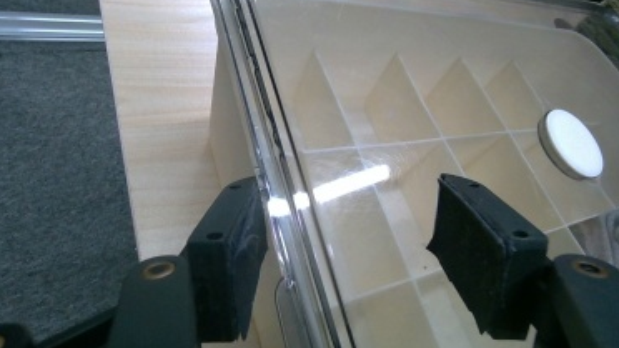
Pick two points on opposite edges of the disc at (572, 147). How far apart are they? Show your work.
Real size ≈ 5.0 cm
Edges: (543, 118), (599, 174)
Size in pixels = √((599 - 543)² + (174 - 118)²) = 79 px
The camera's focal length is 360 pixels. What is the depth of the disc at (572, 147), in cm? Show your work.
Depth = focal length · real size / size in pixels = 360 · 5.0 / 79 = 22.8 cm
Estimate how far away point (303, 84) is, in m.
0.204
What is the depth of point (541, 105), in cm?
26.1
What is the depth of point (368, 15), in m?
0.186
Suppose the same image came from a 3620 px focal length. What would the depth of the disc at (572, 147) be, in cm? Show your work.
Depth = focal length · real size / size in pixels = 3620 · 5.0 / 79 = 229.1 cm
